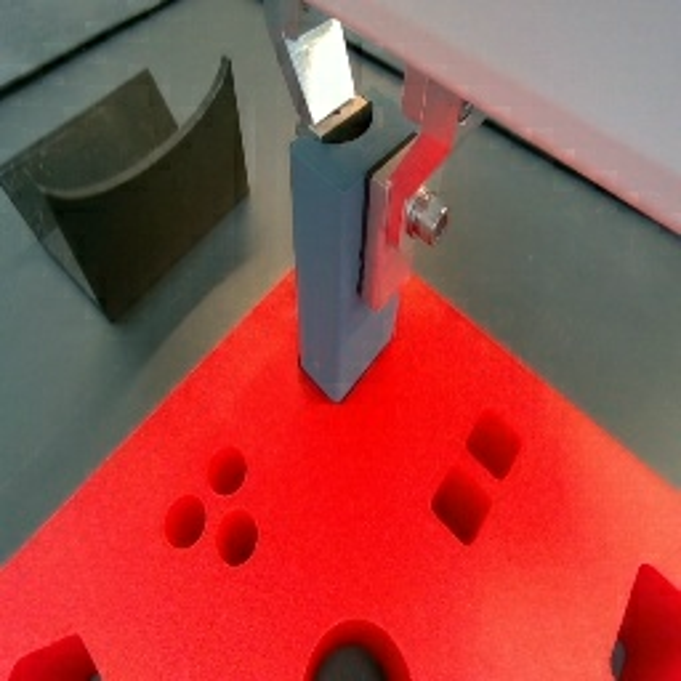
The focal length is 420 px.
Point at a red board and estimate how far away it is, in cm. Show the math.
Pixel: (456, 517)
Endpoints: (94, 478), (655, 478)
Apparent size = 655 - 94 = 561 px
Actual size ~ 21.7 cm
Depth = focal length * actual size / apparent size = 420 * 21.7 / 561 = 16.2 cm
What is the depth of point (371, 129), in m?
0.13
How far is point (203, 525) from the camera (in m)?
0.17
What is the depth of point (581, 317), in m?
0.26
